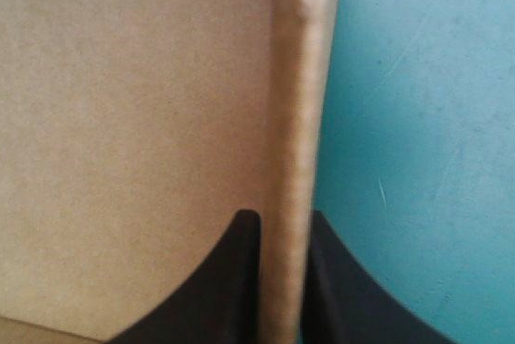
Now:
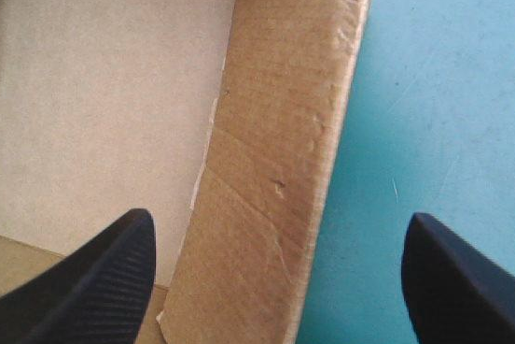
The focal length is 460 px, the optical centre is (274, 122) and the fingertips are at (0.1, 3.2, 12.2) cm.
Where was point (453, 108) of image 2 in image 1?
[451, 91]
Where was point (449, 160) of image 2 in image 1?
[446, 155]
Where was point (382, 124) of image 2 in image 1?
[364, 115]
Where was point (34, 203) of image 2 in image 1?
out of view
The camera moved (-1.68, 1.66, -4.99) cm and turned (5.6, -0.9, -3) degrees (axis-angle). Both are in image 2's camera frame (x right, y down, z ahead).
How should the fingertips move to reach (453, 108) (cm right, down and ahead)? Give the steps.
In image 1: (451, 91)
Lens distortion: small
Without the rotation = (451, 91) rotated by (-5.6, 0.9, 3) degrees = (459, 145)
Shift in y = 145 - 108 = 37 px
Pixels from centre = 145 - 122 = 23 px
Depth = (focal length * move down - pixels from centre * move ahead) / shift = (460 * 1.66 - 23 * (-4.99)) / 37 = (763.6 - (-114.77)) / 37 = 878.37 / 37 = 23.7 cm
Right of the camera = (x - centre x) * depth / focal length = (453 - 274) * 23.7 / 460 = 9.2 cm
Down from the camera = (y - centre y) * depth / focal length = (108 - 122) * 23.7 / 460 = -0.7 cm
Offset = (right, down, depth) - fingertips = (9.2, -0.7, 23.7) - (0.1, 3.2, 12.2) = (9.1, -3.9, 11.5) cm
Between the fingers? no
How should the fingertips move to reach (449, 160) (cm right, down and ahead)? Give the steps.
In image 1: (446, 155)
Lens distortion: small
Without the rotation = (446, 155) rotated by (-5.6, 0.9, 3) degrees = (453, 210)
Shift in y = 210 - 160 = 50 px
Pixels from centre = 210 - 122 = 88 px
Depth = (focal length * move down - pixels from centre * move ahead) / shift = (460 * 1.66 - 88 * (-4.99)) / 50 = (763.6 - (-439.12)) / 50 = 1202.72 / 50 = 24.1 cm
Right of the camera = (x - centre x) * depth / focal length = (449 - 274) * 24.1 / 460 = 9.2 cm
Down from the camera = (y - centre y) * depth / focal length = (160 - 122) * 24.1 / 460 = 2.0 cm
Offset = (right, down, depth) - fingertips = (9.2, 2.0, 24.1) - (0.1, 3.2, 12.2) = (9.1, -1.2, 11.9) cm
Between the fingers? no
